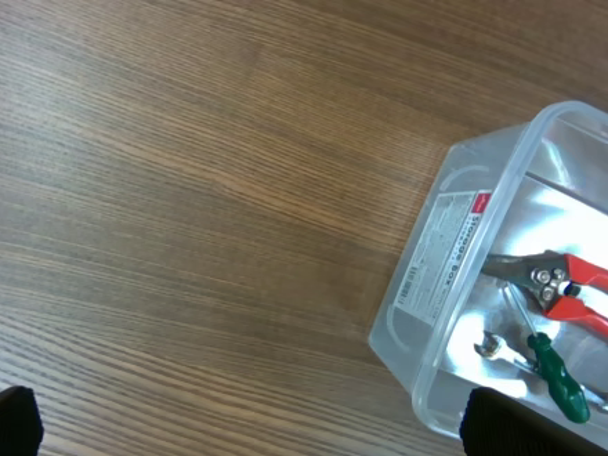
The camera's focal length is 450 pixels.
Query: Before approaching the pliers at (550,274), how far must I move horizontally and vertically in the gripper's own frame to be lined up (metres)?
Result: Move the gripper 0.220 metres right and 0.090 metres down.
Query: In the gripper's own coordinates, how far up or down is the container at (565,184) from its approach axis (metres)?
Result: It's 0.031 metres down in the gripper's frame.
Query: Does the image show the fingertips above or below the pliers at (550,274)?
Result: In the image, the fingertips are below the pliers at (550,274).
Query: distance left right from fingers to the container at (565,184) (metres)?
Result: 0.234 metres right.
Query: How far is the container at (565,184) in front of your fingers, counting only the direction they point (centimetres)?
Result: The container at (565,184) is 25.3 centimetres ahead.
